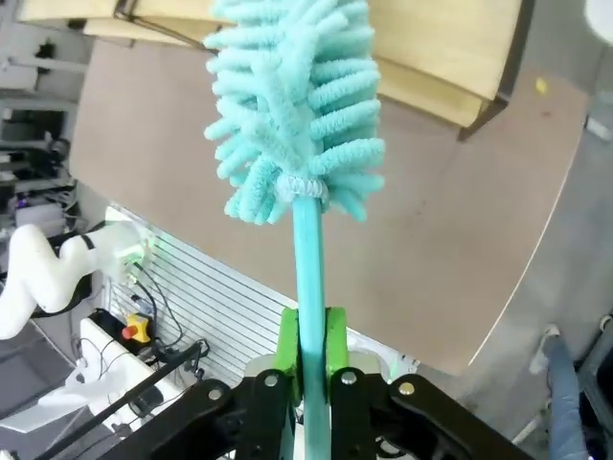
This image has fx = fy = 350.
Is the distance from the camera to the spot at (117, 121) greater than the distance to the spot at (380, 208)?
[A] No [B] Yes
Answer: [B] Yes
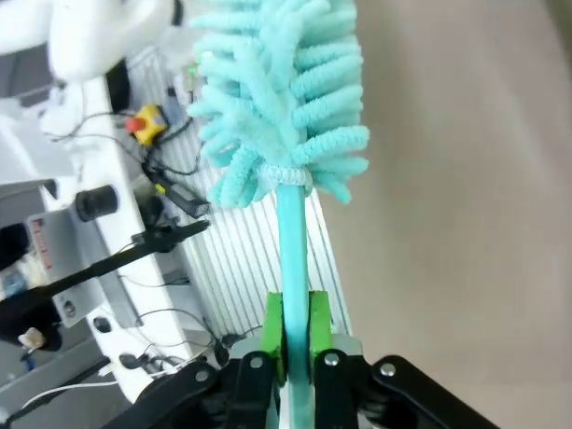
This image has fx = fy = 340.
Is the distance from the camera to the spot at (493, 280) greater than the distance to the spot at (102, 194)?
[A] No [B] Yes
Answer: [A] No
